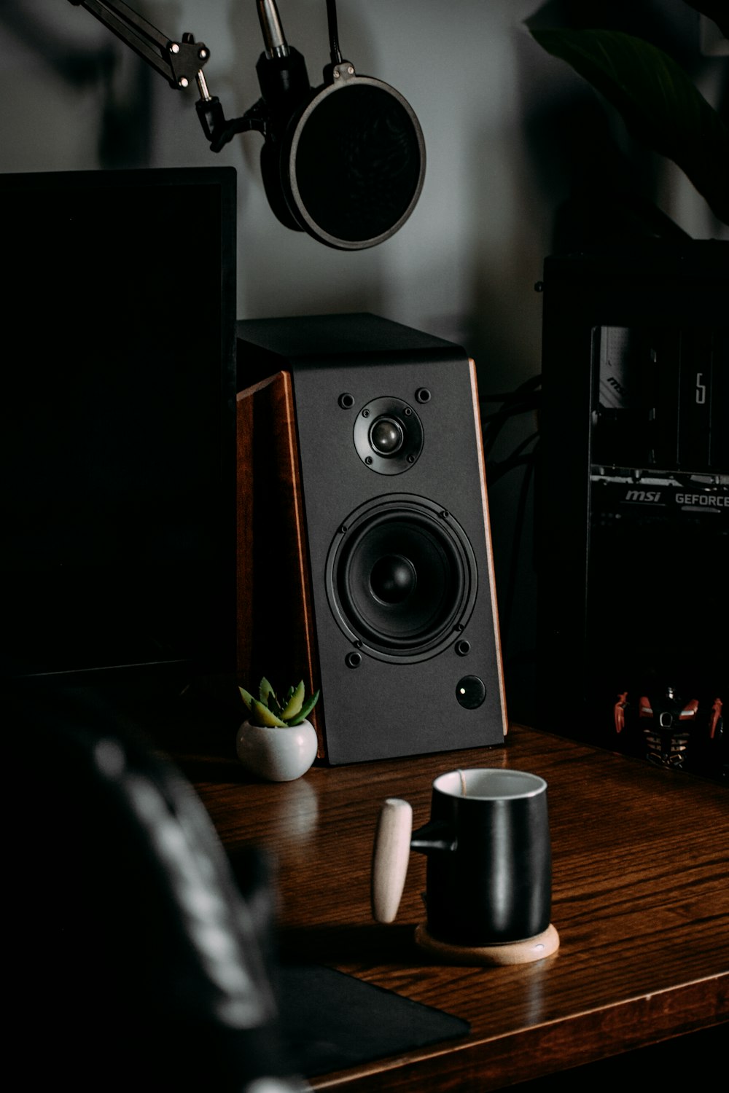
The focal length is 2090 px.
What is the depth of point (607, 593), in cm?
160.4
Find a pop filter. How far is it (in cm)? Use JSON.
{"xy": [353, 162], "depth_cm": 162.8}
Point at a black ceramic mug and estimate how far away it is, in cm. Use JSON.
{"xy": [472, 858], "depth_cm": 119.7}
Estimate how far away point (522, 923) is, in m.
1.209
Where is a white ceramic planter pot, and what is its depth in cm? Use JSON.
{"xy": [277, 750], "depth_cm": 148.8}
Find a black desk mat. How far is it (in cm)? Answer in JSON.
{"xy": [351, 1020], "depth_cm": 113.5}
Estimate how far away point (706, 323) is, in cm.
151.5
